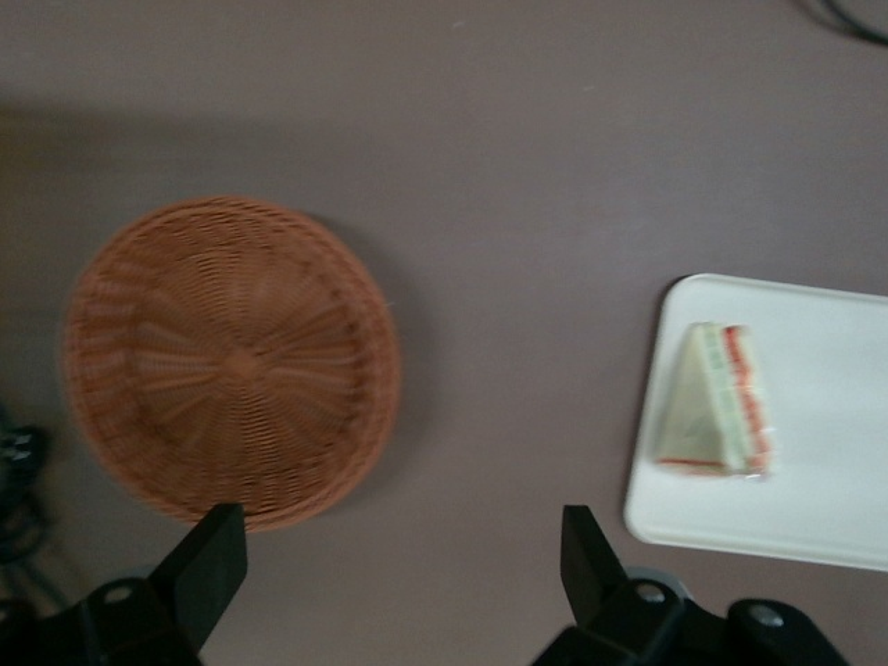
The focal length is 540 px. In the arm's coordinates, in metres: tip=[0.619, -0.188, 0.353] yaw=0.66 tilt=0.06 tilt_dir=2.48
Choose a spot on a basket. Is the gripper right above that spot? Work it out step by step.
Basket: at (232, 364)
Going straight down, the gripper lands at: (438, 354)
Offset right in the picture ≈ -0.193 m
Offset up in the picture ≈ -0.005 m
Picture right, in the arm's axes = (cos(yaw), sin(yaw)) = (cos(0.66), sin(0.66)) = (0.790, 0.613)
Picture up, in the arm's axes = (-sin(yaw), cos(yaw)) = (-0.613, 0.790)
Move = offset right × picture right + offset up × picture up = -0.193 × (0.790, 0.613) + (-0.005) × (-0.613, 0.790) = (-0.149, -0.122) m
Goal = tip + move = (0.619, -0.188) + (-0.149, -0.122) = (0.470, -0.310) m
Length of the move = √((-0.149)² + (-0.122)²) = 0.193 m
Lined up (within 0.02 m)? 0.193 ≥ 0.02, so no
